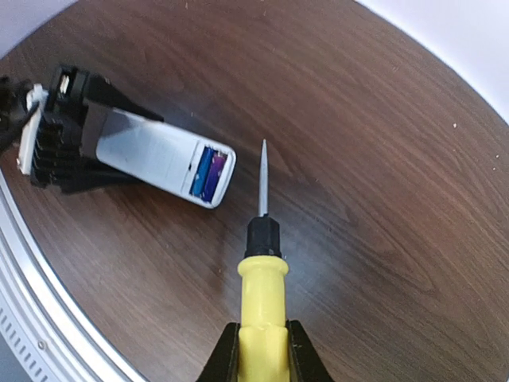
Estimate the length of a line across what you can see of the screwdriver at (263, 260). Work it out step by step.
Real size ~ 1.4 cm
Opposite edges: (242, 260), (283, 260)
Size in the image = 283 - 242 = 41 px
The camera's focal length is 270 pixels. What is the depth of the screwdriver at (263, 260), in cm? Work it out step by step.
Depth = focal length * real size / size in the image = 270 * 1.4 / 41 = 9.2 cm
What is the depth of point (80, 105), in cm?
16.9
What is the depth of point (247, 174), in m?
0.293
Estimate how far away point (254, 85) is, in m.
0.338
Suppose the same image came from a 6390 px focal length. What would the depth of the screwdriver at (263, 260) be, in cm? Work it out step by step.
Depth = focal length * real size / size in the image = 6390 * 1.4 / 41 = 218.2 cm
